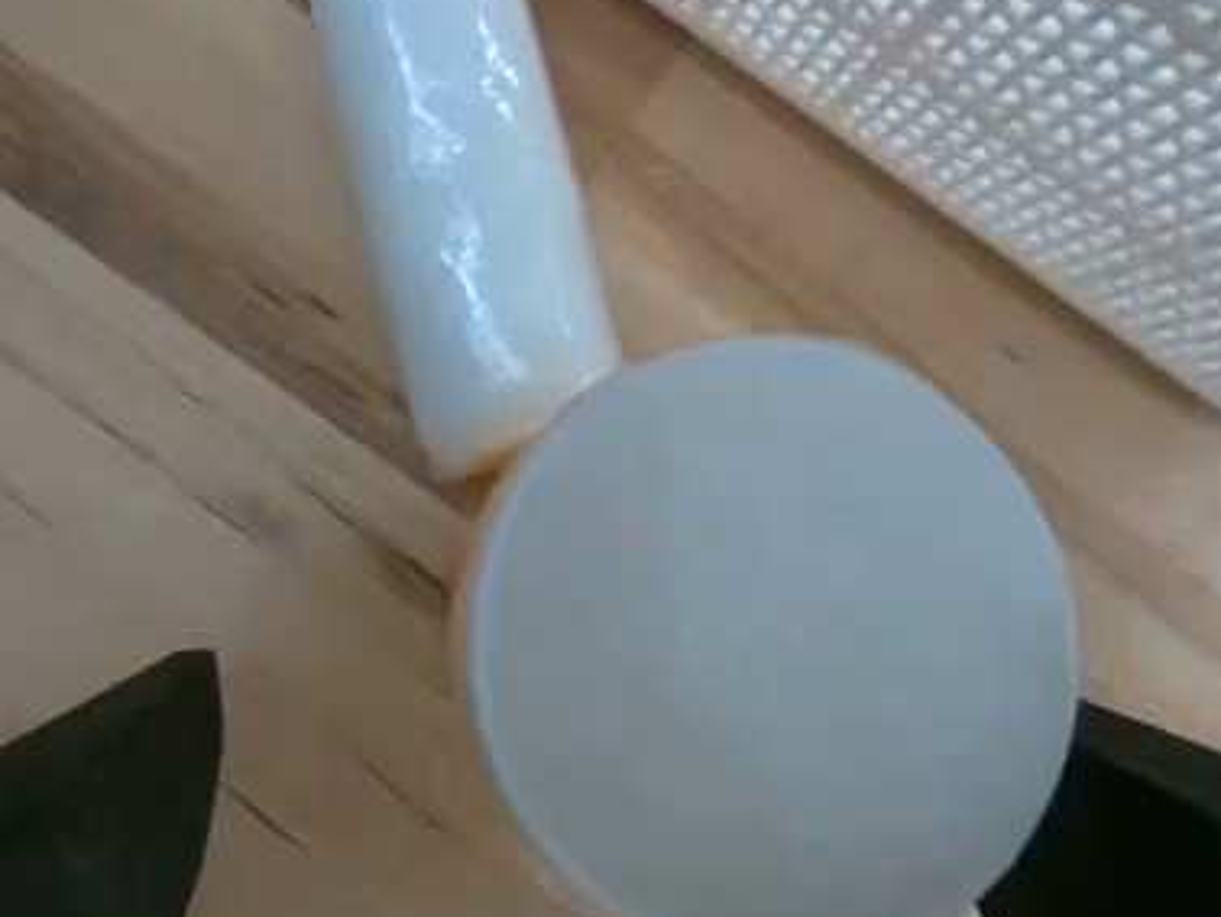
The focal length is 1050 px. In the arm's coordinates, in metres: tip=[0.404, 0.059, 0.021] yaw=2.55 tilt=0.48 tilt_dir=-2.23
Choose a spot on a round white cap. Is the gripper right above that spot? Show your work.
Round white cap: at (775, 656)
Where the gripper would land: (586, 692)
Error right in the picture ≈ 0.009 m
Error up in the picture ≈ 0.003 m
Picture right, in the arm's axes = (cos(yaw), sin(yaw)) = (cos(2.55), sin(2.55)) = (-0.830, 0.558)
Picture up, in the arm's axes = (-sin(yaw), cos(yaw)) = (-0.558, -0.830)
Move = error right × picture right + error up × picture up = 0.009 × (-0.830, 0.558) + 0.003 × (-0.558, -0.830) = (-0.009, 0.003) m
Goal = tip + move = (0.404, 0.059) + (-0.009, 0.003) = (0.395, 0.062) m
Length of the move = √((-0.009)² + 0.003²) = 0.009 m
Lined up (within 0.02 m)? 0.009 < 0.02, so yes
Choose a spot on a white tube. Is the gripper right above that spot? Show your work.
White tube: at (438, 189)
Where the gripper would land: (586, 692)
Error right in the picture ≈ -0.016 m
Error up in the picture ≈ 0.057 m
Picture right, in the arm's axes = (cos(yaw), sin(yaw)) = (cos(2.55), sin(2.55)) = (-0.830, 0.558)
Picture up, in the arm's axes = (-sin(yaw), cos(yaw)) = (-0.558, -0.830)
Move = error right × picture right + error up × picture up = -0.016 × (-0.830, 0.558) + 0.057 × (-0.558, -0.830) = (-0.019, -0.056) m
Goal = tip + move = (0.404, 0.059) + (-0.019, -0.056) = (0.385, 0.003) m
Length of the move = √((-0.019)² + (-0.056)²) = 0.059 m
Lined up (within 0.02 m)? 0.059 ≥ 0.02, so no
